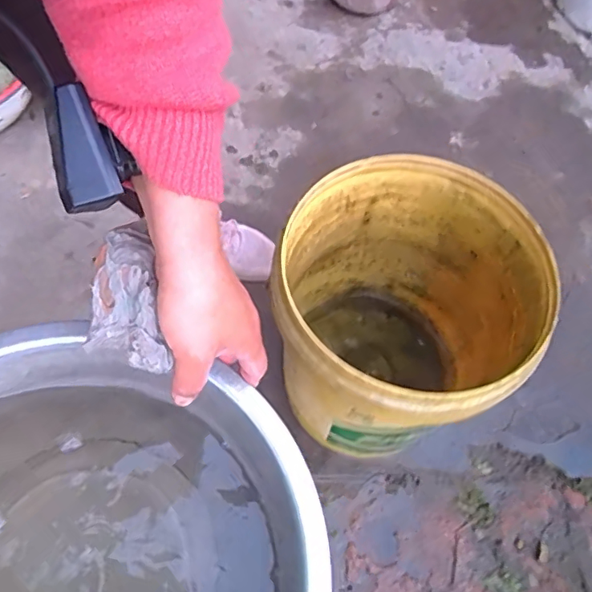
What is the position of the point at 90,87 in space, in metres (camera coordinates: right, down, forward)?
(-0.117, -0.118, 0.298)

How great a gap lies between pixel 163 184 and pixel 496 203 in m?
0.462

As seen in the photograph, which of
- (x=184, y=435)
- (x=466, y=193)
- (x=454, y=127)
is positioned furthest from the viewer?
(x=454, y=127)

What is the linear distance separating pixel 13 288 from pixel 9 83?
0.421 meters

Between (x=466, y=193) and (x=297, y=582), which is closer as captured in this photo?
(x=297, y=582)

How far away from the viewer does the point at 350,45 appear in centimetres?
135.9

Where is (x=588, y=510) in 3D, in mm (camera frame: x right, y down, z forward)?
(472, 346, 848)

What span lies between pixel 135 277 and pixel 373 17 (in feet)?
4.200

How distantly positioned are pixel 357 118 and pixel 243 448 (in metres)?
0.953

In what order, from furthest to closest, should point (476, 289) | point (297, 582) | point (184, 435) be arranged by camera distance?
point (476, 289) > point (184, 435) > point (297, 582)

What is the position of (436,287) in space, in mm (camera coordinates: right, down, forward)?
(225, -13, 841)

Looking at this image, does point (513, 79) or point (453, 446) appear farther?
point (513, 79)

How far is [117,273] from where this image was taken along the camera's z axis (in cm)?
35.1

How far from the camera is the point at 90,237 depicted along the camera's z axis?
103.0 cm

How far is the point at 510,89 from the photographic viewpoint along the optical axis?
1.284 m

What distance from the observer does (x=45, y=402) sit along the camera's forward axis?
463 mm

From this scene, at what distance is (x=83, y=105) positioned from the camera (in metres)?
0.299

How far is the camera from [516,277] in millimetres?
643

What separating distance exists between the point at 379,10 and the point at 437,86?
285 millimetres

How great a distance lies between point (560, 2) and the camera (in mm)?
1475

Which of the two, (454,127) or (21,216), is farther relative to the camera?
(454,127)

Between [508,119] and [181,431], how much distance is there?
1137 millimetres

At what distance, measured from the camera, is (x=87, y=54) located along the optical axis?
0.951 ft
